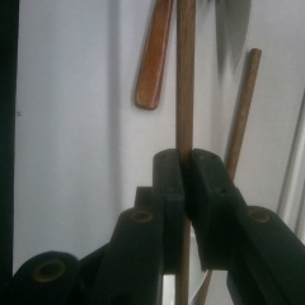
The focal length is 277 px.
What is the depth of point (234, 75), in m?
0.187
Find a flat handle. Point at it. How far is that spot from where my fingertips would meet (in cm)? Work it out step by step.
Where the fingertips would meet: at (181, 168), depth ~ 11.2 cm
Flat handle: at (154, 53), depth ~ 17.1 cm
Forward = object depth - fingertip depth = 17.1 - 11.2 = 5.9 cm
Right of the fingertips ~ -1.2 cm
Down from the fingertips ~ -6.8 cm
Distance = sqrt(forward**2 + right**2 + down**2) = sqrt(5.9**2 + (-1.2)**2 + (-6.8)**2) = 9.1 cm
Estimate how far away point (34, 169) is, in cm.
16.5
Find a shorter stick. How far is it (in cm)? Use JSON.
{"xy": [243, 103], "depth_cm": 18.7}
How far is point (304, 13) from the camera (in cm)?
19.6
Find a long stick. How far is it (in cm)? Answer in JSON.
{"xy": [183, 76], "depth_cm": 8.9}
